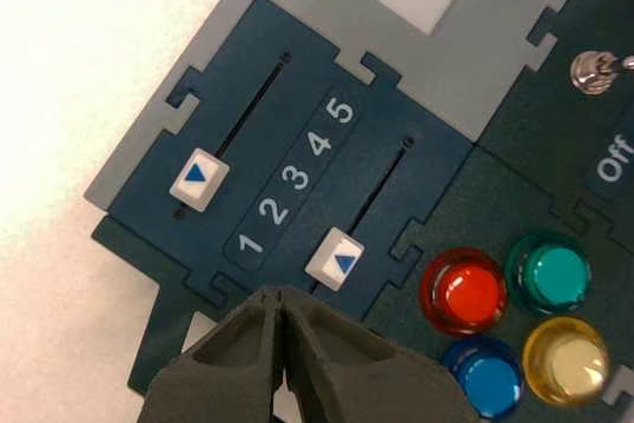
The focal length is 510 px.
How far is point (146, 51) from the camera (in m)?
0.198
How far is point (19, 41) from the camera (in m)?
0.194
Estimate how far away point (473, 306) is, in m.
0.189
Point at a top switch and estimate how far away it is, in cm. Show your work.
Pixel: (596, 70)
Opposite edges: (605, 51), (605, 92)
Size in the image = 92 - 51 = 41 px
Actual size ≈ 1.7 cm
Distance from the camera = focal length × actual size / size in the image = 510 × 1.7 / 41 = 21.1 cm
